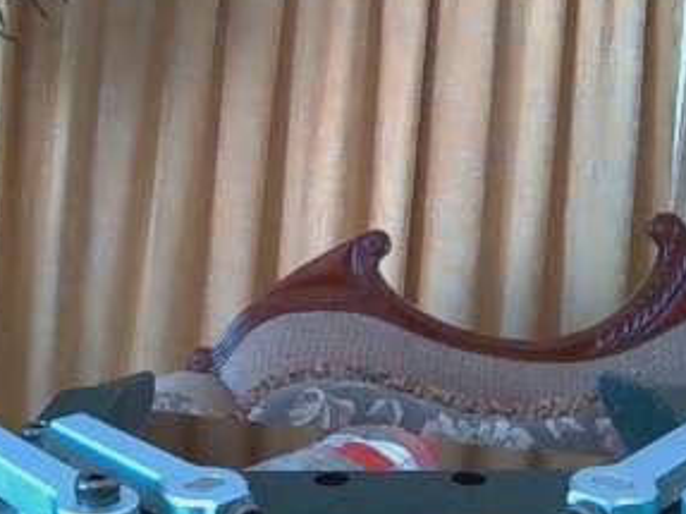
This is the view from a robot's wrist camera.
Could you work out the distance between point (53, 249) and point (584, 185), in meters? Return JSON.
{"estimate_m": 1.33}
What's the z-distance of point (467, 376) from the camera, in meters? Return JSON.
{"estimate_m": 1.73}
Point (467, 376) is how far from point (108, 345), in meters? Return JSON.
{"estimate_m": 1.08}
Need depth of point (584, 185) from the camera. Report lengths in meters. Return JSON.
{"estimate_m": 2.28}
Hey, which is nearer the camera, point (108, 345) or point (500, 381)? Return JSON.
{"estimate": "point (500, 381)"}
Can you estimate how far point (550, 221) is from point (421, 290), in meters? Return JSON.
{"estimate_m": 0.36}
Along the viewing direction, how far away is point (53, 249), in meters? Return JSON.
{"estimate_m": 2.37}
